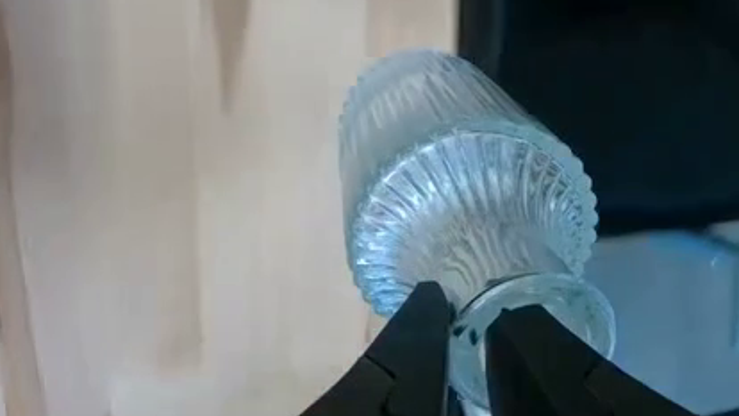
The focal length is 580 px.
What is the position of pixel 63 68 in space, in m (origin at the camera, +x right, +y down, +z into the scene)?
(-0.135, -0.062, 0.267)

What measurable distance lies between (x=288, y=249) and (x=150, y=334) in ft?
0.261

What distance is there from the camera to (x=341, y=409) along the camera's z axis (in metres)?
0.060

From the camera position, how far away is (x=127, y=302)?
0.293 metres

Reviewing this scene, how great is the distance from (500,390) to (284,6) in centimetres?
25.1

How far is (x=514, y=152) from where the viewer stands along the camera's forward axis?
11.9cm

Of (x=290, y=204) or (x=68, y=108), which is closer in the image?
(x=68, y=108)

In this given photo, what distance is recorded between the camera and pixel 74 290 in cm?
28.4

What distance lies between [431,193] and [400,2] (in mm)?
215

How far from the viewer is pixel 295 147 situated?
0.304m

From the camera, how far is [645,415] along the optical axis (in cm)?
5.8

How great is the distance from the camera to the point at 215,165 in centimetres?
29.4

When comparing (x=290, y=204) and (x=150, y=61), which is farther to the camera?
(x=290, y=204)

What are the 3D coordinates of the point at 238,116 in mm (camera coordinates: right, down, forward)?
(-64, -45, 293)

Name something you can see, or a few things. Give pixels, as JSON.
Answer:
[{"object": "clear ribbed vase", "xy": [459, 190]}]

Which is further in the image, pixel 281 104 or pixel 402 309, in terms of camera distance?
pixel 281 104

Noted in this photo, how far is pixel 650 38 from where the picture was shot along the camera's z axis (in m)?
0.374

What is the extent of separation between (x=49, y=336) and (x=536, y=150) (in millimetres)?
259
